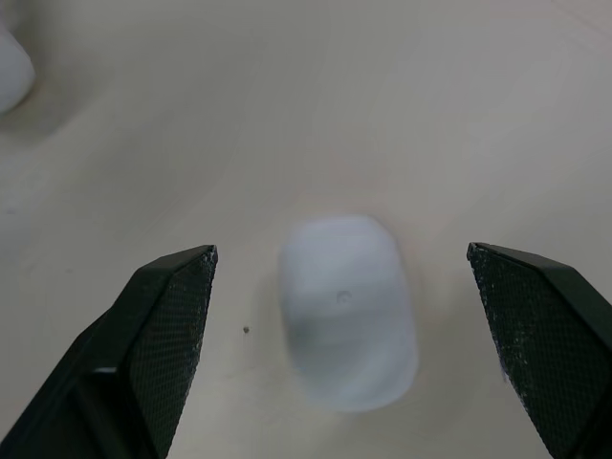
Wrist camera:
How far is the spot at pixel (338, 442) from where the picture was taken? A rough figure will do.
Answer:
Its depth is about 10 centimetres.
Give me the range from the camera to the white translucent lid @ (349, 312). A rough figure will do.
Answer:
It's about 12 centimetres away.
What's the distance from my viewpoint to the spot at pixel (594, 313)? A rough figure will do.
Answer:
Depth: 6 centimetres.
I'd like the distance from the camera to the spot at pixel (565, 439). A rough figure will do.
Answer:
7 centimetres.
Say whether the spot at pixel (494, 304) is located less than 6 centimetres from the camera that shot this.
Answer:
no
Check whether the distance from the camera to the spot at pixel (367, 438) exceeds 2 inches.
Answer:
yes
